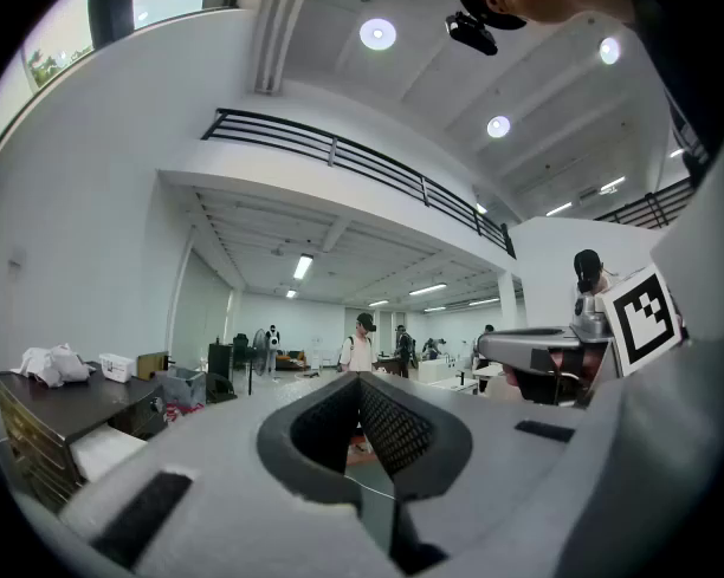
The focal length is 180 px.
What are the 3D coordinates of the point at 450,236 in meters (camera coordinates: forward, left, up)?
(2.278, -1.222, 0.714)

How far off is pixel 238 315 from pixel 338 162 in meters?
5.211

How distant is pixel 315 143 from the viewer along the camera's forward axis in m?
1.812

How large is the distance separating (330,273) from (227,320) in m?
3.518

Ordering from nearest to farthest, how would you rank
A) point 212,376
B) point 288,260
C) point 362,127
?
point 212,376
point 362,127
point 288,260

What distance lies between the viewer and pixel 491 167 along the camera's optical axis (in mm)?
3347

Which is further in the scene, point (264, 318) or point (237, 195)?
point (264, 318)

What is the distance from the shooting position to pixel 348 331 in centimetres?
580.6

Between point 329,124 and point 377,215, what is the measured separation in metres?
1.891

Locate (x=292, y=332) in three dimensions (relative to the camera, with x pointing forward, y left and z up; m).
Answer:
(5.500, 2.246, -1.441)

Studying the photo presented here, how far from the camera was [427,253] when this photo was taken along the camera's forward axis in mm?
3082

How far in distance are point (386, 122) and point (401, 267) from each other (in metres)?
2.888

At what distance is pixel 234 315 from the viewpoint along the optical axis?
4.649 metres

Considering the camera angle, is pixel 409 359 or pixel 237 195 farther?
pixel 409 359

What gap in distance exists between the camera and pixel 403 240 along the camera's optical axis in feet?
8.882

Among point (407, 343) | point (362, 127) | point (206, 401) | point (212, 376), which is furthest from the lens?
point (407, 343)

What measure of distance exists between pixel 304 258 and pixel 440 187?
2619mm

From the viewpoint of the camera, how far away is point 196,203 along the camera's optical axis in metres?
1.622

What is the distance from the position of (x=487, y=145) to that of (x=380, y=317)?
5.174m

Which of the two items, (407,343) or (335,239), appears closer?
(335,239)

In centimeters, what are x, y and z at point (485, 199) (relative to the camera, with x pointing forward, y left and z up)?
(417.3, -352.8, 252.3)

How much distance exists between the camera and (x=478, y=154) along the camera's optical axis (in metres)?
3.117

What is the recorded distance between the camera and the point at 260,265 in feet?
12.289
